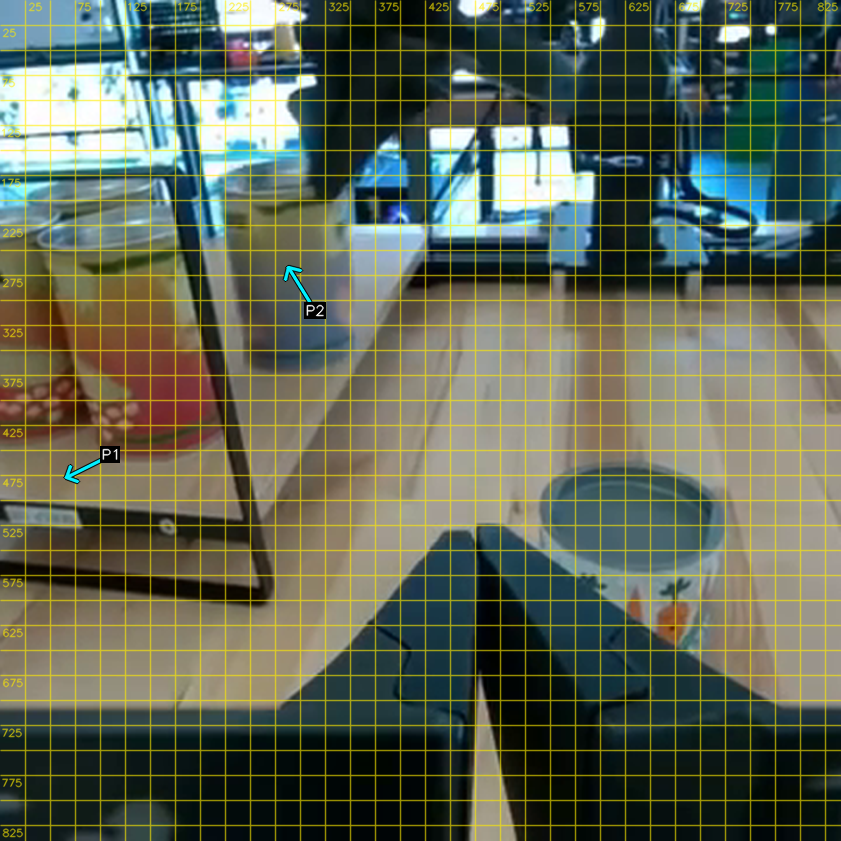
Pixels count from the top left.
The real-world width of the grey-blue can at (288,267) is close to 6 cm.
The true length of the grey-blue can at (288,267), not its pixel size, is 11 cm.
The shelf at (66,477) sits 34 cm from the camera.
